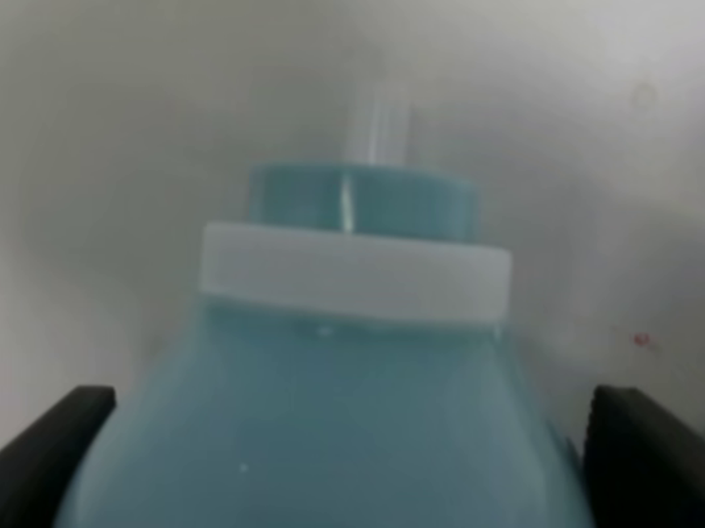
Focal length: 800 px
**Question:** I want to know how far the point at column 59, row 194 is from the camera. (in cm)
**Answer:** It's 14.6 centimetres away.

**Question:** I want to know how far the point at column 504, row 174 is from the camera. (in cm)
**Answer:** It's 13.4 centimetres away.

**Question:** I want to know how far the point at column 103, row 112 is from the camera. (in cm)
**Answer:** It's 14.2 centimetres away.

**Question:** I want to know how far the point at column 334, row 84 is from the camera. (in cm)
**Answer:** It's 13.5 centimetres away.

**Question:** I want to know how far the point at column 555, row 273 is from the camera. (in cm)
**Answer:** It's 13.5 centimetres away.

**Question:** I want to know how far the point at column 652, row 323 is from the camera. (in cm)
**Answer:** It's 13.4 centimetres away.

